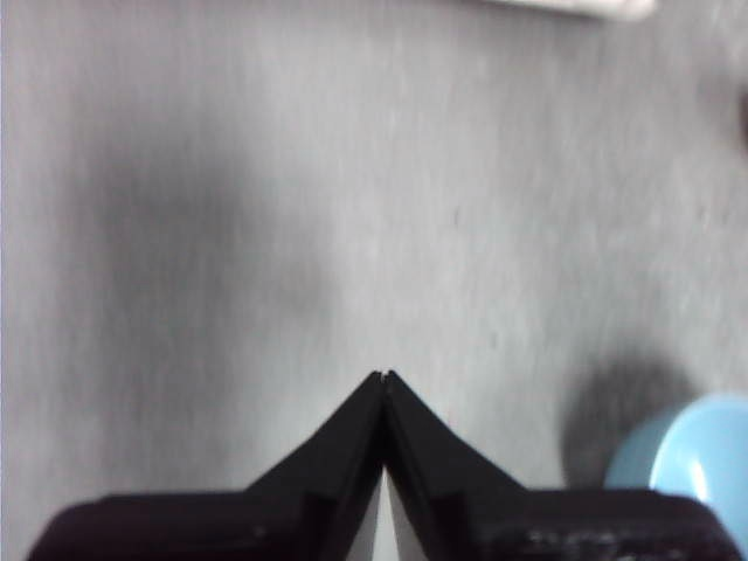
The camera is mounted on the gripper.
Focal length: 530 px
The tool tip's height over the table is 13 centimeters.
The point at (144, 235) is 0 centimeters above the table.
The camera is 25 centimeters above the table.
